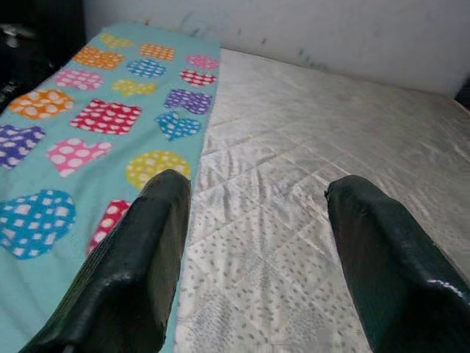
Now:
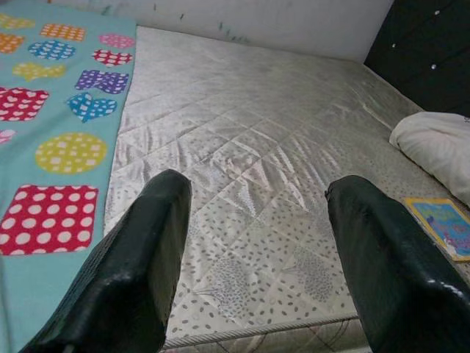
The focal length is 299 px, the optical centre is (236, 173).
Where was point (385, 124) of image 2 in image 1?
out of view
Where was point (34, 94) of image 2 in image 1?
[129, 110]
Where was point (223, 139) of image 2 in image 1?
[303, 172]
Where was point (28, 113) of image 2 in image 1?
[123, 128]
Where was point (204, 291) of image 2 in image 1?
[283, 345]
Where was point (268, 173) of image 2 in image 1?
hidden
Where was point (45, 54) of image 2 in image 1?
[140, 72]
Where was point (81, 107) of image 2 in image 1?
[169, 125]
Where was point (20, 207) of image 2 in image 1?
[110, 221]
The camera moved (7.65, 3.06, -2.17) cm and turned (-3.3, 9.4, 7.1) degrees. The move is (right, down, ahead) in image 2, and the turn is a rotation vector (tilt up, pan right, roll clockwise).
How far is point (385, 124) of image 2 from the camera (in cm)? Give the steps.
Match in image 1: out of view, so can't triangulate
Depth by eye ≈ 117.7 cm
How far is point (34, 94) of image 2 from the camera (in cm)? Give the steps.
Match in image 1: (129, 110)
Lens distortion: small
Corrected for the turn = (129, 110) rotated by (3.3, -9.4, -7.1) degrees = (59, 104)
Parallax in x = 59 - 34 = 25 px
Pixels from centre = 59 - 236 = -177 px
Depth = (focal length × move right - pixels from centre × move ahead) / parallax = (299 × 7.65 - (-177) × (-2.17)) / 25 = (2287.35 - 384.09) / 25 = 1903.26 / 25 = 76.1 cm
